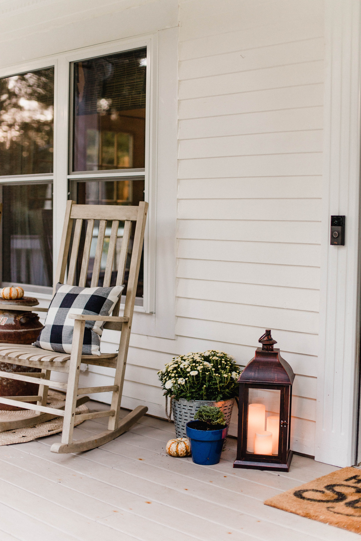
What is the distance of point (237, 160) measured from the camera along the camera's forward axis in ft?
8.96

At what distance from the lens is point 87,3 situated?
132 inches

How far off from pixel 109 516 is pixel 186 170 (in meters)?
1.80

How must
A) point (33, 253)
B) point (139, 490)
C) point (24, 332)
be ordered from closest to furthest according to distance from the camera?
point (139, 490), point (24, 332), point (33, 253)

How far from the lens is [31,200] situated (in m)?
3.86

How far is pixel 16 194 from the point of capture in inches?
157

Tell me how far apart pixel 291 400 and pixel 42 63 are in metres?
2.77

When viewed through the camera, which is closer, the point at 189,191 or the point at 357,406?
the point at 357,406

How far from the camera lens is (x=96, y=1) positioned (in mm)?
3305

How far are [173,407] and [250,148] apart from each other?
1366 millimetres

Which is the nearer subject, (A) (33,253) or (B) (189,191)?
(B) (189,191)

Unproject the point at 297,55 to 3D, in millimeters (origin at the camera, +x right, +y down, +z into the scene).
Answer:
(554, -1017, 2500)

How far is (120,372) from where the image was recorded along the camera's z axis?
8.96 feet

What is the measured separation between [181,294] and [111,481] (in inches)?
44.2

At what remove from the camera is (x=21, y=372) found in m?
2.94

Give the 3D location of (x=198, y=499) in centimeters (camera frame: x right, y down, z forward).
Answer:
(7, 88, 204)

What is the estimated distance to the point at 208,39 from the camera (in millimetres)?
2820

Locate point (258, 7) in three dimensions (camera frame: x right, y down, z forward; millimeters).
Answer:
(388, -1310, 2623)

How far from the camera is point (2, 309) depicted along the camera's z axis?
2.98 m

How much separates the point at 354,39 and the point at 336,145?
0.46 metres

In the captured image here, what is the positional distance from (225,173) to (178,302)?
30.3 inches

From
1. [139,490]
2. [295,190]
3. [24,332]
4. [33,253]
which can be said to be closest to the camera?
[139,490]

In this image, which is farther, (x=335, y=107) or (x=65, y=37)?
(x=65, y=37)
